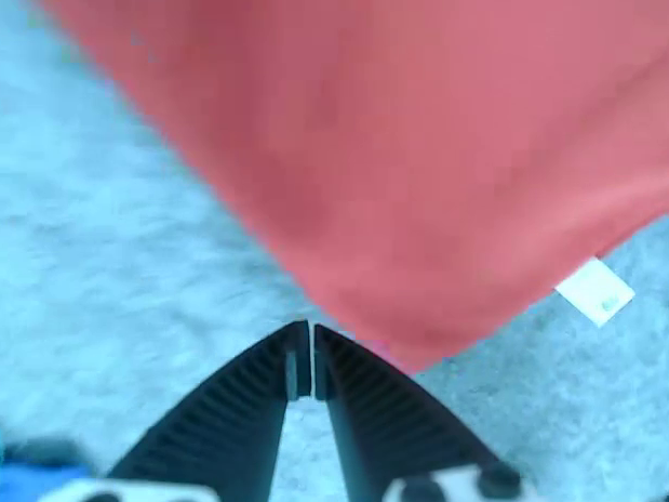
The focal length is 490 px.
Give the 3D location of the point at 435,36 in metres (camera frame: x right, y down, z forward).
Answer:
(0.028, -0.059, 0.136)

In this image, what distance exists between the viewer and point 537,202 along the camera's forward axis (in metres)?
0.163

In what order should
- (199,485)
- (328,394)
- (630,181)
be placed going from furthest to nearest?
(630,181)
(328,394)
(199,485)

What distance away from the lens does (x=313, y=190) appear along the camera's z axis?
6.19 inches

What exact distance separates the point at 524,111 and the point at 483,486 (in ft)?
0.369

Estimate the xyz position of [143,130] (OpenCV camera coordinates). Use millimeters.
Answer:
(-57, -36, 146)

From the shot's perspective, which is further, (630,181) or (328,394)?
(630,181)

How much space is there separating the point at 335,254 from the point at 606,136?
0.094 metres

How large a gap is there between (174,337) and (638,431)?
20.4cm

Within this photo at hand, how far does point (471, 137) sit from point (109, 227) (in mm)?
120

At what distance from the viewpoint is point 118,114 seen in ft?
0.470

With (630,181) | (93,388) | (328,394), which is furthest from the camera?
(93,388)

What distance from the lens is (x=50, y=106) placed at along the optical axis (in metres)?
0.141

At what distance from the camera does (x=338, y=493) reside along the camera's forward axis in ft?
0.750

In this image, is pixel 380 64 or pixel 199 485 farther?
pixel 380 64

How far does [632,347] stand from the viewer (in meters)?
0.195

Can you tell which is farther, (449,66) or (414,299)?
(414,299)

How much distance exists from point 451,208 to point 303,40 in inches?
2.76

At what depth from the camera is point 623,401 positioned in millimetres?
209

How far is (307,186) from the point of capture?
0.157 m

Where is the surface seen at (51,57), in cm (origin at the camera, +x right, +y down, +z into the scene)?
(-7.8, -5.3, 13.5)

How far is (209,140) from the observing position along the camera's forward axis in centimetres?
14.8

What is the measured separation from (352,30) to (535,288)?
0.111 m
